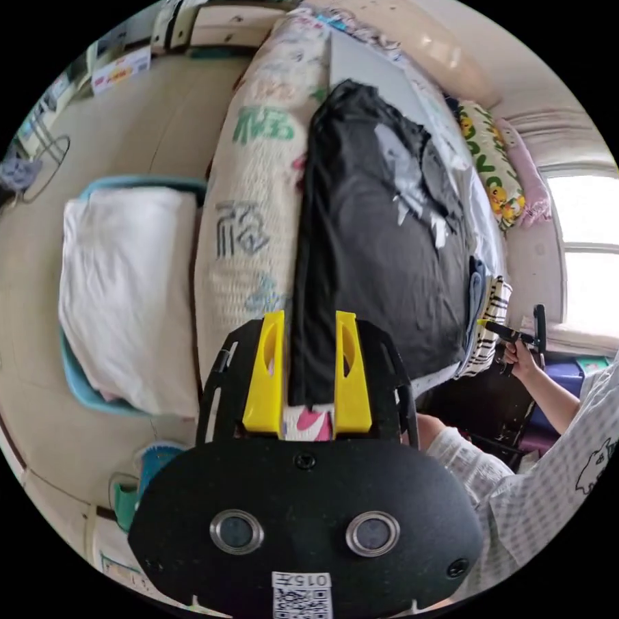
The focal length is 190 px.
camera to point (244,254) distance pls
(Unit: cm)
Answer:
23.4
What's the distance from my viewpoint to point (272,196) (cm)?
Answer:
24.1
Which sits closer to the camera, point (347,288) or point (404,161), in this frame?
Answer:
point (347,288)
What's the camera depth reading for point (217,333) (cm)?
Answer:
23.3
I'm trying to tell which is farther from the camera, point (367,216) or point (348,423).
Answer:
point (367,216)
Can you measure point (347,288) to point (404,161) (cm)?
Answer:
39.4
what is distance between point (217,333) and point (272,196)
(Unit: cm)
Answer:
20.2
